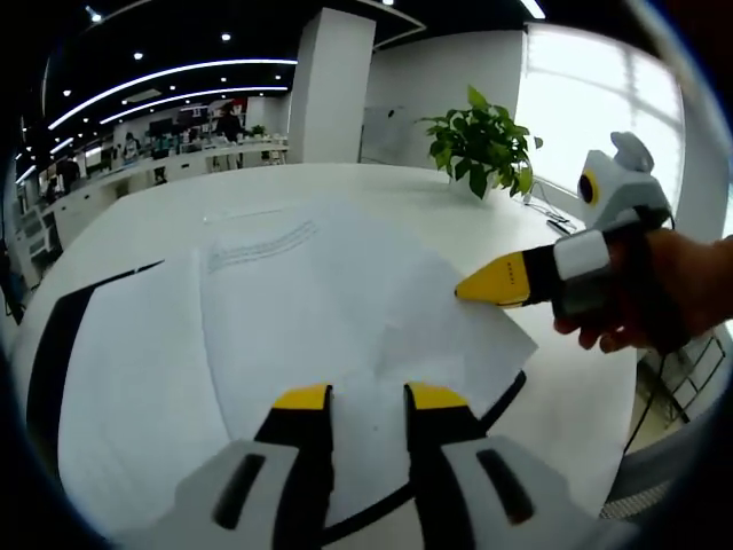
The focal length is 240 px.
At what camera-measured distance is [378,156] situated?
3.162m

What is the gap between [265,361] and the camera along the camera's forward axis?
0.139 m

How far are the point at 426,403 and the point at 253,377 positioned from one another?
103mm

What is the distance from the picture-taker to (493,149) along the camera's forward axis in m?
0.505

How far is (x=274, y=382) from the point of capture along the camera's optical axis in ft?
0.420

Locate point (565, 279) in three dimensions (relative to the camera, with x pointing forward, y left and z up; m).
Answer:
(0.096, -0.103, -0.002)

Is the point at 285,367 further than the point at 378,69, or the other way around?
the point at 378,69

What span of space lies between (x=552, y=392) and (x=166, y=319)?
13.15 inches

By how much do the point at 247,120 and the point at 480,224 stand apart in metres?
6.700

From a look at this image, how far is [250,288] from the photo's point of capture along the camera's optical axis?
199 millimetres

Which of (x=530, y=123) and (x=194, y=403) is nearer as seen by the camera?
(x=194, y=403)

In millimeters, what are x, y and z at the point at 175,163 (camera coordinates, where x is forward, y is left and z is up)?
(1435, 1701, 985)

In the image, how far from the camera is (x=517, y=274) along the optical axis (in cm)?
11.7

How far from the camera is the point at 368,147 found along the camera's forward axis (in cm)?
326.4

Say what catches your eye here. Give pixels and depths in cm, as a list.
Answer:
- potted plant (481, 138): 57.1 cm

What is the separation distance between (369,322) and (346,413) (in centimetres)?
7.5

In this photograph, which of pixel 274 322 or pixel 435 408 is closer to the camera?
pixel 435 408

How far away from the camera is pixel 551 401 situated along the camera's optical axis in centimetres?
13.3
